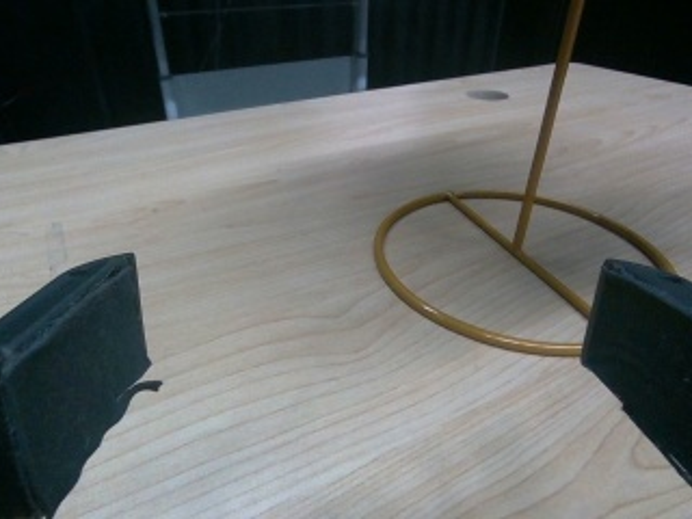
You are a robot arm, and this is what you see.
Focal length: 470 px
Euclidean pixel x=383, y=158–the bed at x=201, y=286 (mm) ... bed not visible
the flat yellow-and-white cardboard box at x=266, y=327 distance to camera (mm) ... not visible
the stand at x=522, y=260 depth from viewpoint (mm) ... 268
